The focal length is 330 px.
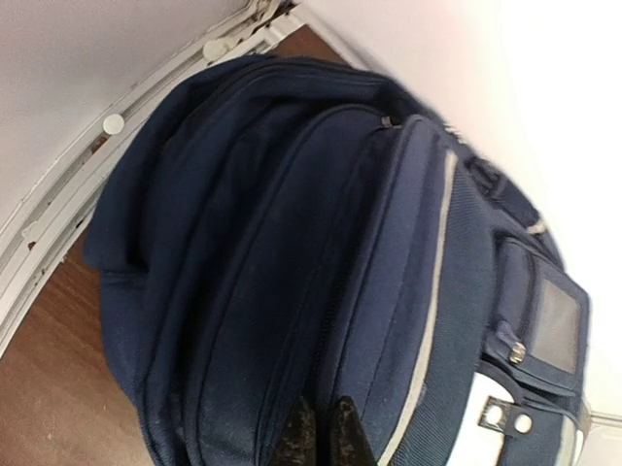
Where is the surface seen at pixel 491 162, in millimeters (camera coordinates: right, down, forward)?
(178, -83, 299)

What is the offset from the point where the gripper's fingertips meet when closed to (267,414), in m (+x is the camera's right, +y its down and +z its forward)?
(-0.020, 0.012, 0.018)

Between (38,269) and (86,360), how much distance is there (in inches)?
2.43

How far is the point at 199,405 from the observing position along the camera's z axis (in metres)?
0.11

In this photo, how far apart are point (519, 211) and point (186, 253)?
29.5 centimetres

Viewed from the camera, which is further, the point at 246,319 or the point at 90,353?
the point at 90,353

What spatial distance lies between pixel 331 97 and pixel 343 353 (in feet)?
0.47

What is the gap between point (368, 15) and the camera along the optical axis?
0.24 m

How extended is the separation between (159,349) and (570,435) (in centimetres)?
34.7

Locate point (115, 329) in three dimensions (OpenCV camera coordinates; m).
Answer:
(-0.106, 0.045, 0.143)

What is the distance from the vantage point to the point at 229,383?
11.4 centimetres

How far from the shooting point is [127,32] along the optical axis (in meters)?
0.15

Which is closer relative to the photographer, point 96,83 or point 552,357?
point 96,83

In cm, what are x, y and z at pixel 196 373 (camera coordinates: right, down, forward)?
(-4.7, 5.1, 11.4)

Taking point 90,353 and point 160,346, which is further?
point 90,353

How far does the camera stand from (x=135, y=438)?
160 millimetres

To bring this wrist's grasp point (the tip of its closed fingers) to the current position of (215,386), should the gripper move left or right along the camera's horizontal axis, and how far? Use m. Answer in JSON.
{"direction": "left", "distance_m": 0.041}

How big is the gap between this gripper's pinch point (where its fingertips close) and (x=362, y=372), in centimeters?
1.8

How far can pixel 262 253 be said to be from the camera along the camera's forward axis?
0.434 ft

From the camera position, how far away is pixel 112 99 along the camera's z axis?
200 mm

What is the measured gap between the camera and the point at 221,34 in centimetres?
24.4

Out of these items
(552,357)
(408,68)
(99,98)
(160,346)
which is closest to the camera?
(160,346)

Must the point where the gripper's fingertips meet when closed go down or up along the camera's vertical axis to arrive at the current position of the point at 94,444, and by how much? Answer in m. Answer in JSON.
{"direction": "down", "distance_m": 0.075}

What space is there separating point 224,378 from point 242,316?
0.03 metres

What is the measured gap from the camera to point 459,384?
0.17 metres

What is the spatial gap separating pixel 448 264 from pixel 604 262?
0.28 m

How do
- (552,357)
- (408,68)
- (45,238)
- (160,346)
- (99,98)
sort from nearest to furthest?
1. (160,346)
2. (45,238)
3. (99,98)
4. (552,357)
5. (408,68)
